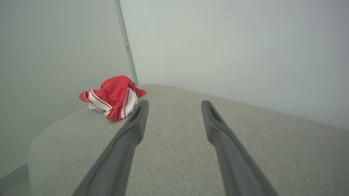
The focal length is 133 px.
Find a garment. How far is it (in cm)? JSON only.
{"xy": [113, 96], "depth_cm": 40.5}
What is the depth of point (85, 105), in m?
0.818
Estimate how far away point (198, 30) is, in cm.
58.0
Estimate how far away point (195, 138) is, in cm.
28.1
